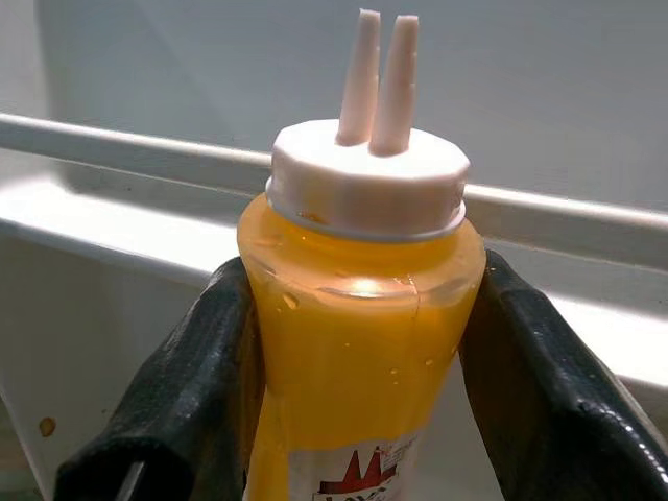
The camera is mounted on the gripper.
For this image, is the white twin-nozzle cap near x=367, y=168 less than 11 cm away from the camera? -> yes
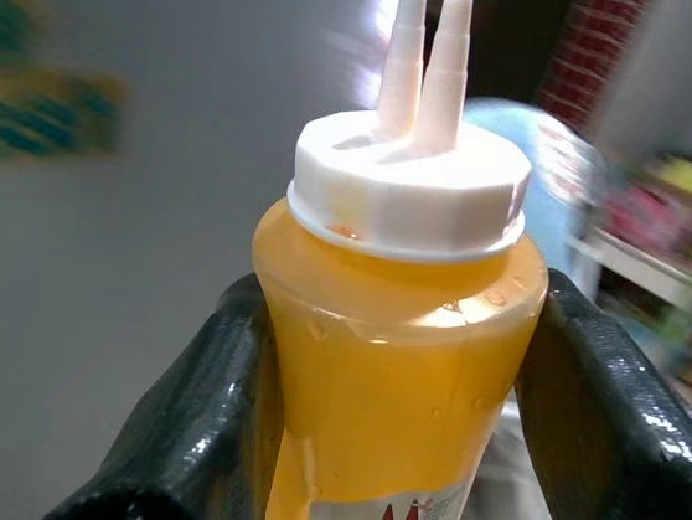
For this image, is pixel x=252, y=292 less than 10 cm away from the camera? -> yes
